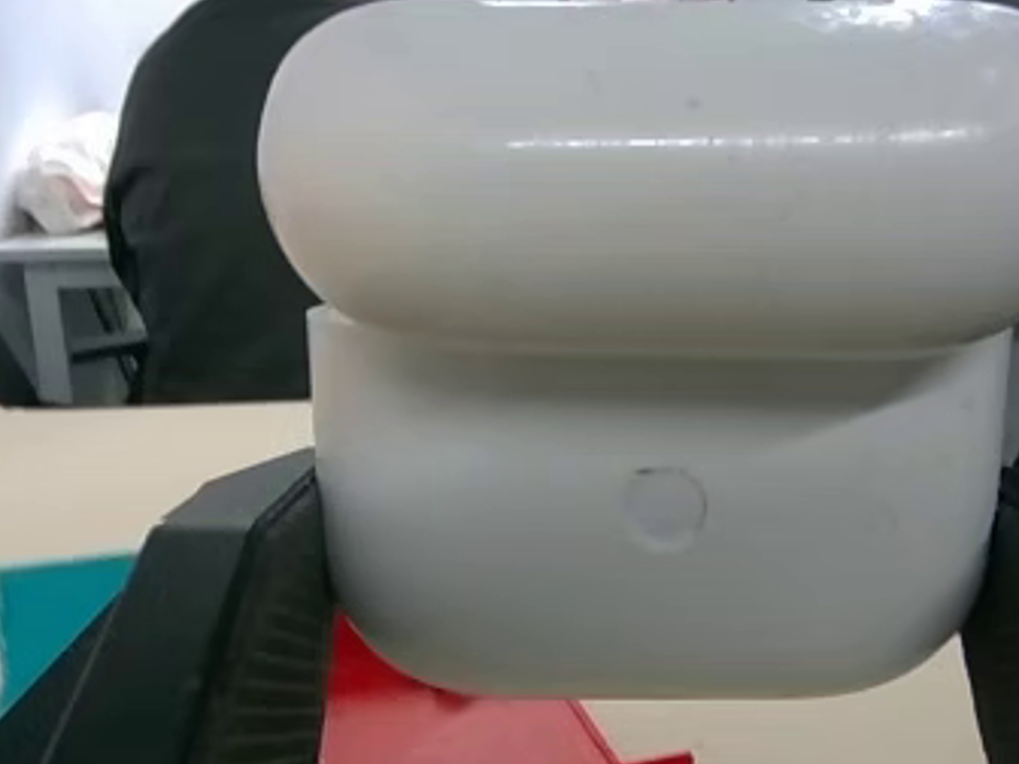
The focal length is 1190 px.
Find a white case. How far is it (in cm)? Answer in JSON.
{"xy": [680, 350], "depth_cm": 7.9}
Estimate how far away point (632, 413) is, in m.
0.083
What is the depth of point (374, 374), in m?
0.085
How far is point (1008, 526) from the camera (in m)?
0.087
